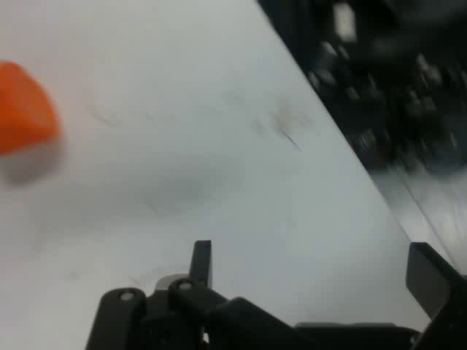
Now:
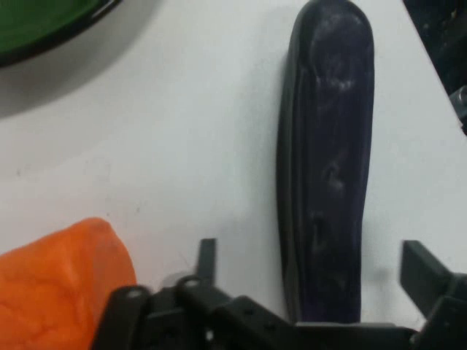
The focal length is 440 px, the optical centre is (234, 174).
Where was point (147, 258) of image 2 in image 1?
[63, 93]
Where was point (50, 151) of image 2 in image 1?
out of view
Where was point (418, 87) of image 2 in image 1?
out of view
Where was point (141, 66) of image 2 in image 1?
out of view
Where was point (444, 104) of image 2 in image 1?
out of view
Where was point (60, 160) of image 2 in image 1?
out of view
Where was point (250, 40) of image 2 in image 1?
out of view
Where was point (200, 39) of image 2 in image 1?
out of view
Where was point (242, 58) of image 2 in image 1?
out of view
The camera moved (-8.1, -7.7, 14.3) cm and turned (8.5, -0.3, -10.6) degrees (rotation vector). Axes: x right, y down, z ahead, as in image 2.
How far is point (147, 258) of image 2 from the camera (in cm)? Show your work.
Match in image 1: (63, 93)
Lens distortion: small
With the camera's turn undone = (63, 93) rotated by (-8.5, 0.3, 10.6) degrees = (81, 130)
Disparity in y = 130 - 258 = -128 px
Pixels from centre = 130 - 174 = -44 px
Depth = (focal length · move down - pixels from centre · move ahead) / disparity = (440 · (-7.7) - (-44) · 14.3) / (-128) = (-3388 - (-629.2)) / (-128) = -2758.8 / (-128) = 21.6 cm
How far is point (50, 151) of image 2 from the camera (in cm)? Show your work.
Match in image 1: out of view, so can't triangulate
Depth by eye ≈ 22.3 cm
